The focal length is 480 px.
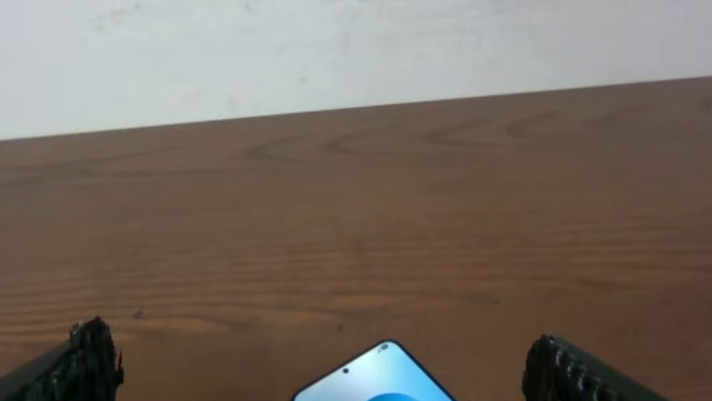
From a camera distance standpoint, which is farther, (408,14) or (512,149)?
(408,14)

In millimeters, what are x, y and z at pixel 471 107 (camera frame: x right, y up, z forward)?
(143, 116, 611)

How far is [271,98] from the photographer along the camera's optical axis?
597 mm

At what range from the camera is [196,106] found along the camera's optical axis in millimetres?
588

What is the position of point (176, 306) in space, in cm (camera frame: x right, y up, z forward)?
(-12.7, -7.5, 33.2)

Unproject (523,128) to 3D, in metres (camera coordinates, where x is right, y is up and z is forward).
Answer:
(0.188, 0.082, 0.558)

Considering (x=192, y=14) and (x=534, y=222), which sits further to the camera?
(x=192, y=14)

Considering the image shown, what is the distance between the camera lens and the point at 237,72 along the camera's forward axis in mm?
573

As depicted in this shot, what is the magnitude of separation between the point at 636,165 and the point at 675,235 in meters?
0.11

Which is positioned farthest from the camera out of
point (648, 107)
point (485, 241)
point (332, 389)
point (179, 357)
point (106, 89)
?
point (648, 107)

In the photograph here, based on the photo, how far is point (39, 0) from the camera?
0.50 m

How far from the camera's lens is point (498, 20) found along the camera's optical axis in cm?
59.0

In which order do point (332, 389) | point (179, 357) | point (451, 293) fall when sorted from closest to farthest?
point (332, 389) → point (179, 357) → point (451, 293)

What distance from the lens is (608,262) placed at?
0.37 m

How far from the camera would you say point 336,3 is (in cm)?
55.0

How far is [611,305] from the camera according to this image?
13.00 inches

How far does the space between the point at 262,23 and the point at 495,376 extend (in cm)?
44.5

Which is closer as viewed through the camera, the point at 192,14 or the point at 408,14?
the point at 192,14

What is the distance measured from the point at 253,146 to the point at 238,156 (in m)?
0.03

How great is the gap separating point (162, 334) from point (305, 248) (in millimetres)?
125

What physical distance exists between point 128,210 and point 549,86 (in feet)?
1.76

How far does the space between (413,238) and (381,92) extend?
10.96 inches

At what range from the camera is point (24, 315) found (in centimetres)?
32.5
